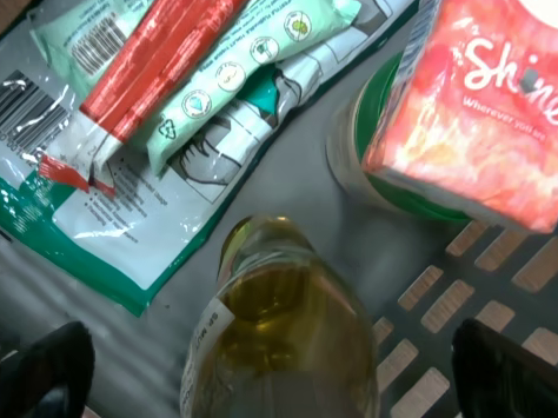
quick one: does the red-striped packet at 151,65 move right or left to get to the green-rimmed tub at 369,160? Return JSON.
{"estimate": "right"}
Going from the green-rimmed tub at 369,160 to the barcode at 17,106, what are the camera-frame left/right, up/down and forward/back distances? I need it in centimeters. Positive means left and up and forward. Return JSON.
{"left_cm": 14.7, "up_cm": 3.4, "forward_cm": 6.7}
Which vertical direction in the image leads the gripper away from the red-striped packet at 151,65? Return JSON.
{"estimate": "down"}
Is it true that advancing the gripper 7.5 cm would make its fingertips undershoot the red-striped packet at 151,65? Return JSON.
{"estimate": true}
